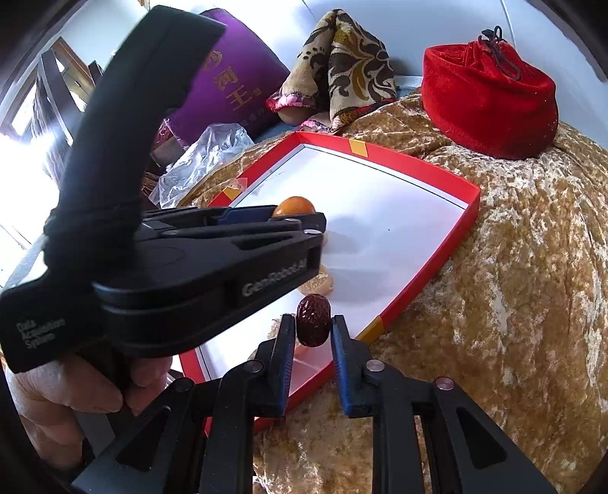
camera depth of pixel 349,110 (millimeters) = 259
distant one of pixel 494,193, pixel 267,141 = pixel 267,141
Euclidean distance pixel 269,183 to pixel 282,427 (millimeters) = 277
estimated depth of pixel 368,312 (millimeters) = 153
